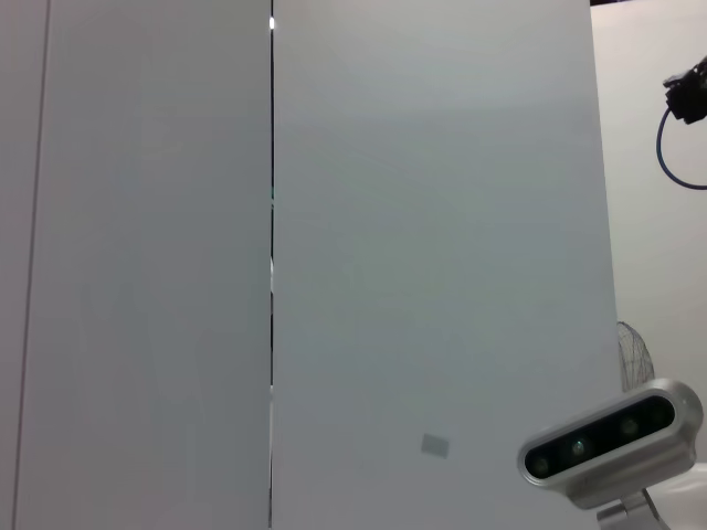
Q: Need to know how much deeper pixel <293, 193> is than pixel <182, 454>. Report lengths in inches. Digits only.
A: 8.9
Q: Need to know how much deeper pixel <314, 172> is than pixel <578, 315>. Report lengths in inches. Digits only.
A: 4.7
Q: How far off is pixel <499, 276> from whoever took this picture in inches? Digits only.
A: 30.1
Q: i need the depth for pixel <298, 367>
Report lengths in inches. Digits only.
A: 32.1
